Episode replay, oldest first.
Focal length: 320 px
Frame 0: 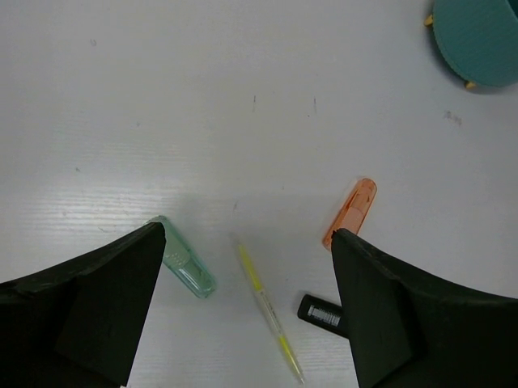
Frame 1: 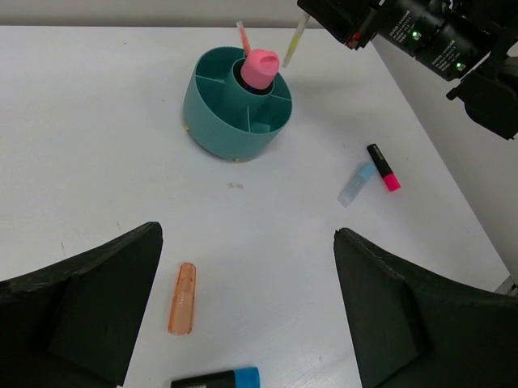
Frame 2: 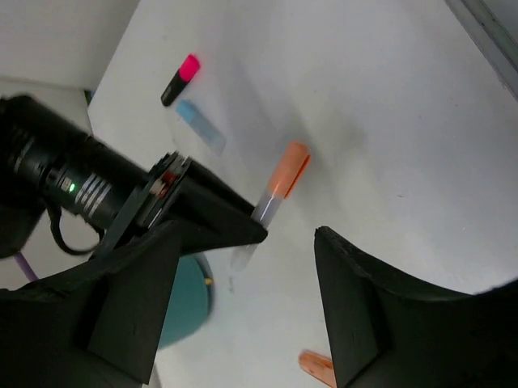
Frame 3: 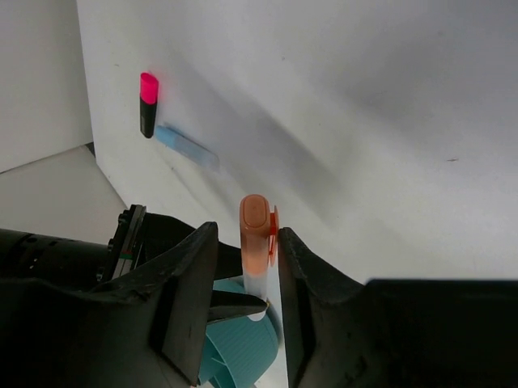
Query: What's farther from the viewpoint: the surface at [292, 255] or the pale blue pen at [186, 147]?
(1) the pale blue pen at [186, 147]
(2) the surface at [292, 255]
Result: 1
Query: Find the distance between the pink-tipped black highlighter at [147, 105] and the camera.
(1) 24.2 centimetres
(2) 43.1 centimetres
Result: 2
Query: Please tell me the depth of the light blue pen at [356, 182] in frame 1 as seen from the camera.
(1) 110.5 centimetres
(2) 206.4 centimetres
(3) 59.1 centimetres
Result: 3
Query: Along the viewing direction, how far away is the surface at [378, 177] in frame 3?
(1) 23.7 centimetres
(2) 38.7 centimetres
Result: 1
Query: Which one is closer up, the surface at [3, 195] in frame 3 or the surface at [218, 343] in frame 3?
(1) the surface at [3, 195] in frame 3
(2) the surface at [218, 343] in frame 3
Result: 2
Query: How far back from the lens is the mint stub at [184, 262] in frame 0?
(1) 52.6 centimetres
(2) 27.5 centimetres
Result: 2
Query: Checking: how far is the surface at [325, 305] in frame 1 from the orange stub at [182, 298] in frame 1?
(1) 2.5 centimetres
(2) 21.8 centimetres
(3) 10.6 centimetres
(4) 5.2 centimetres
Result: 2
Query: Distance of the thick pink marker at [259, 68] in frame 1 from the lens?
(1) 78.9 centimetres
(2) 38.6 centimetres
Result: 2
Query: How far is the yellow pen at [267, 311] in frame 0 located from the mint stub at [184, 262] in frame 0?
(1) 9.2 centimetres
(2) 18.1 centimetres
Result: 1
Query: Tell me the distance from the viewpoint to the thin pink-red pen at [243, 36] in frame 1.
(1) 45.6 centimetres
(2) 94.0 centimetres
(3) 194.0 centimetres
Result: 1
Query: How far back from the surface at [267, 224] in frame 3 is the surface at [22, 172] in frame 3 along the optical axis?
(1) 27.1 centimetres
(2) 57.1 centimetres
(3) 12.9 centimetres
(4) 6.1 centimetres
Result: 2
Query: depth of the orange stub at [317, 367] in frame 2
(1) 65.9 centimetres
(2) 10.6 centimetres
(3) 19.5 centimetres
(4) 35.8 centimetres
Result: 4
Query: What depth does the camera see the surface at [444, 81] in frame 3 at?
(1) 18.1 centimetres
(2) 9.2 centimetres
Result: 1
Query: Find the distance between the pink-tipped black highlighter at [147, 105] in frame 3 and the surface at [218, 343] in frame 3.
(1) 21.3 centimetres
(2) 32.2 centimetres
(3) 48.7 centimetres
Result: 2
